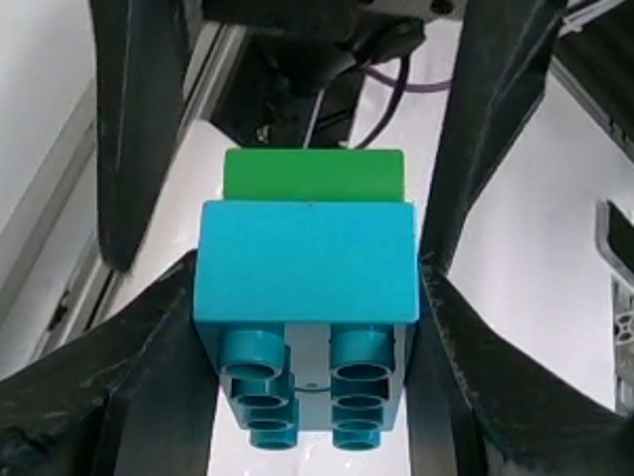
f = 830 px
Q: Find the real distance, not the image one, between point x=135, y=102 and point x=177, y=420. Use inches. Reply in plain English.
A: The distance separating point x=135, y=102 and point x=177, y=420 is roughly 3.0 inches.
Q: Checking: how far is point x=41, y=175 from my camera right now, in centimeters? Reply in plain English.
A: Along the camera's viewing axis, point x=41, y=175 is 44.8 centimeters out.
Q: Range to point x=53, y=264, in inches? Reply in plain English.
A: From the viewpoint of this photo, point x=53, y=264 is 17.6 inches away.
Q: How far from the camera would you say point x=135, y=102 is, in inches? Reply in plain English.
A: The distance from the camera to point x=135, y=102 is 6.4 inches.
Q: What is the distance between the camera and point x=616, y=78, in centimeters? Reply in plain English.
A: Measured from the camera, point x=616, y=78 is 372.1 centimeters away.
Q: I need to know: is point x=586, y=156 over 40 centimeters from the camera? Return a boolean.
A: True
